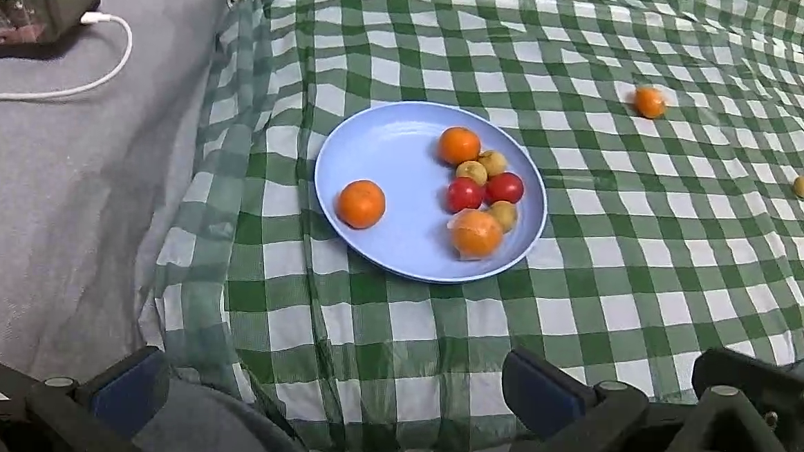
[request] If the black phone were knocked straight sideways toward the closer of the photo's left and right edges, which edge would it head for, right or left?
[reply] left
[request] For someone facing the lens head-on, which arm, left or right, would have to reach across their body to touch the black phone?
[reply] left
